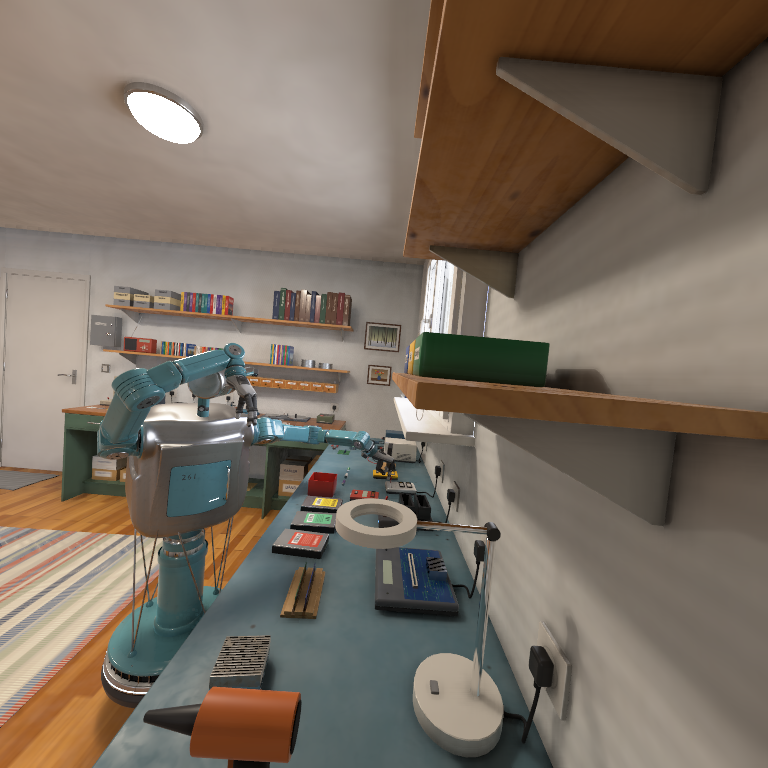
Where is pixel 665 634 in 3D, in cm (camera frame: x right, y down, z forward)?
(28.2, 25.1, 32.5)

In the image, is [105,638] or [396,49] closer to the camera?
[396,49]

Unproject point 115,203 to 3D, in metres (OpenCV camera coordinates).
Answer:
(-2.061, -1.385, 2.489)

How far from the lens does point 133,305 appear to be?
3036 millimetres

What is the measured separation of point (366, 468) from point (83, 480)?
2.878m

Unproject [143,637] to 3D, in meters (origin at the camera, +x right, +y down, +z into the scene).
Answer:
(-0.915, 0.965, 1.234)

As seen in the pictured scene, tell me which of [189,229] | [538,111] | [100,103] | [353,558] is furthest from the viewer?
[189,229]

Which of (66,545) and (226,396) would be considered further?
(226,396)

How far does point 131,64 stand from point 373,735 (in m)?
2.153

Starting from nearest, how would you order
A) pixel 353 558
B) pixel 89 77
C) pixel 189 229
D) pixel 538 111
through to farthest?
pixel 538 111
pixel 353 558
pixel 89 77
pixel 189 229

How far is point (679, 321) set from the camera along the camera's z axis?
340 millimetres

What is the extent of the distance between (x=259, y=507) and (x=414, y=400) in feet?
10.364

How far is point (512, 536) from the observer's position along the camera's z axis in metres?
0.693

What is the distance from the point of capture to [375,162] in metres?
1.714

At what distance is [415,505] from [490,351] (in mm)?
909

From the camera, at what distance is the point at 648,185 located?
1.311 ft

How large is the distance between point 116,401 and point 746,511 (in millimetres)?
1190

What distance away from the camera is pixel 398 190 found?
196.2 cm

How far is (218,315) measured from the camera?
3.029 meters

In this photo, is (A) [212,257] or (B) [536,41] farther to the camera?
(A) [212,257]

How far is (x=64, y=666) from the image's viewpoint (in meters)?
1.368

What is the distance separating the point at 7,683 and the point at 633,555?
2.217 metres

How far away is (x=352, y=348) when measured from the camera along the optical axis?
3.320 meters
